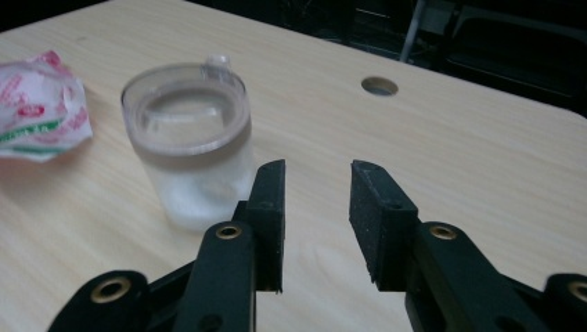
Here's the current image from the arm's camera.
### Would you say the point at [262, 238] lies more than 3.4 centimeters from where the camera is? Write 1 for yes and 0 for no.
1

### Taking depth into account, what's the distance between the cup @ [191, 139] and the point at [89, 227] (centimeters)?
13

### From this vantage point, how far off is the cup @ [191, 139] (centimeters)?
18

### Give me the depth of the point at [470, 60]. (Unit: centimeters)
94

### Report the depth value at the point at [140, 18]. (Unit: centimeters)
53

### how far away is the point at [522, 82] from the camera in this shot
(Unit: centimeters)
86

